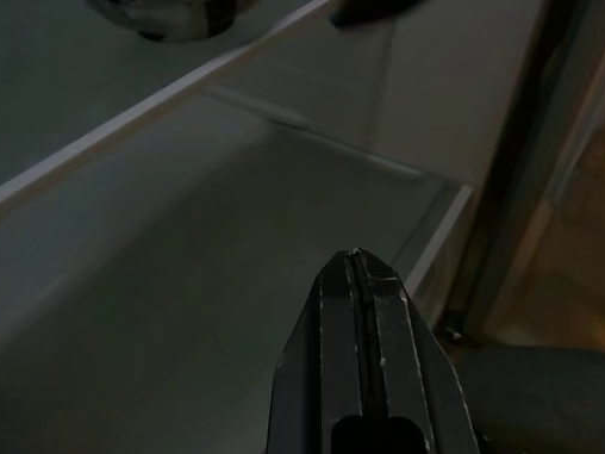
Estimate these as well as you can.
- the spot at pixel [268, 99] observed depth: 587 mm
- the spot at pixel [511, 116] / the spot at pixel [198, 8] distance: 329 mm
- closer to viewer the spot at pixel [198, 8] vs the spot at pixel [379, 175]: the spot at pixel [198, 8]
